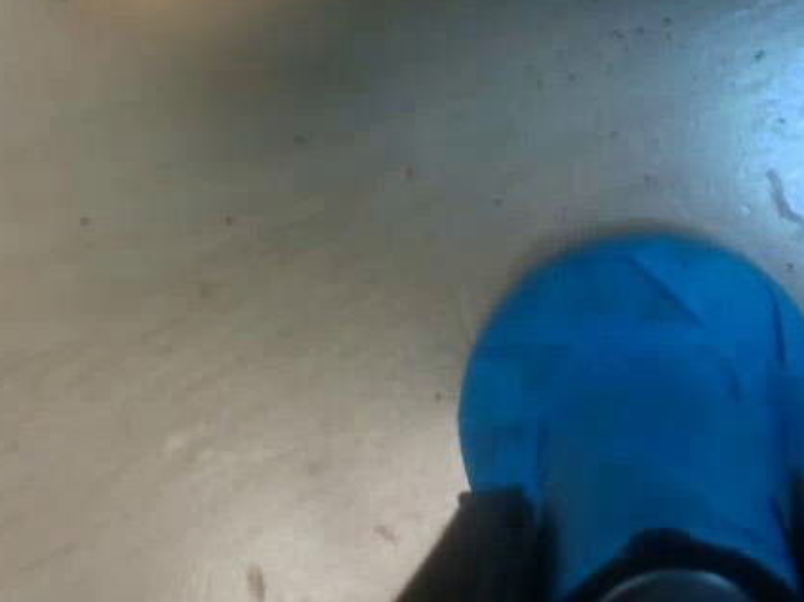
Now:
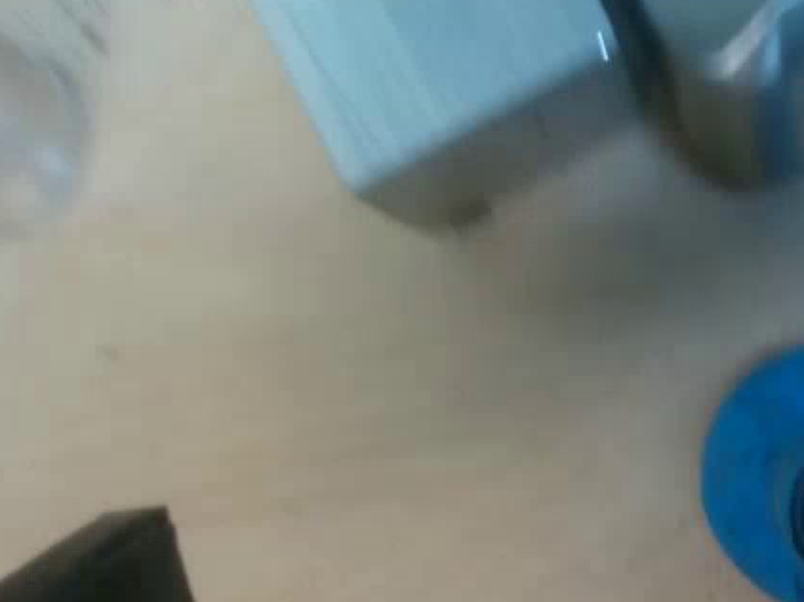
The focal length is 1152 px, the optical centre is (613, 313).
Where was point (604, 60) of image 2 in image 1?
out of view
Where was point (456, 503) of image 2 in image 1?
[116, 386]
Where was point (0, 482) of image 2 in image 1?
out of view
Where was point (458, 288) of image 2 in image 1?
[71, 70]
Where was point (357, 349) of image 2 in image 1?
out of view
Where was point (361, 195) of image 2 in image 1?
out of view
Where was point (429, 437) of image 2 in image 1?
[61, 295]
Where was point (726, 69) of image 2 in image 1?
out of view
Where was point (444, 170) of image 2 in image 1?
out of view
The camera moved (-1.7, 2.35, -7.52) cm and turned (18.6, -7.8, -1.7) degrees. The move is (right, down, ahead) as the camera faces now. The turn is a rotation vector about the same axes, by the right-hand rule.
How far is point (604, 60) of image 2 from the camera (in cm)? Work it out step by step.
Match in image 1: out of view, so can't triangulate
Estimated depth ≈ 18.6 cm
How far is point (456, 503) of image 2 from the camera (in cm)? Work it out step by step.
Match in image 1: (116, 386)
Lens distortion: small
Without the rotation = (116, 386) rotated by (-18.6, 7.8, 1.7) degrees = (257, 757)
Disparity in y = 757 − 503 = 254 px
Pixels from centre = 757 − 313 = 444 px
Depth = (focal length × move down − pixels from centre × move ahead) ÷ disparity = (1152 × 2.35 − 444 × (-7.52)) ÷ 254 = (2707.2 − (-3338.88)) ÷ 254 = 6046.08 ÷ 254 = 23.8 cm
